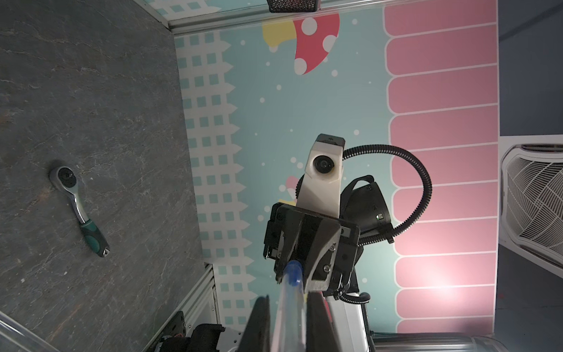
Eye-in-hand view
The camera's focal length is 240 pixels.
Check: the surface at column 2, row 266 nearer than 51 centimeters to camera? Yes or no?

Yes

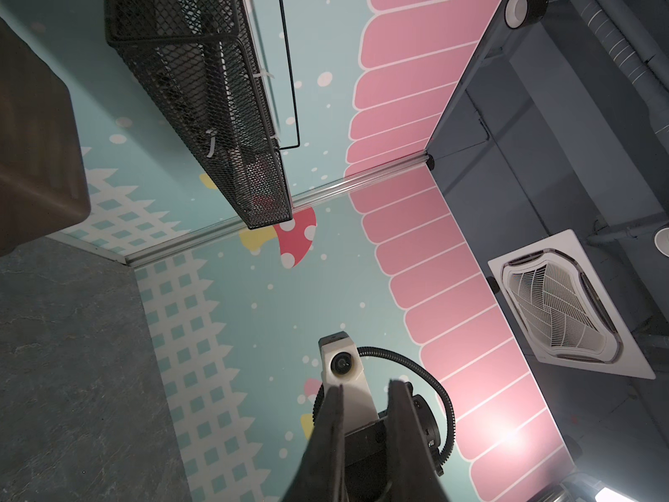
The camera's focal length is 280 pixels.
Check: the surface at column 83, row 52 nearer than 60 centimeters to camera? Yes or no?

Yes

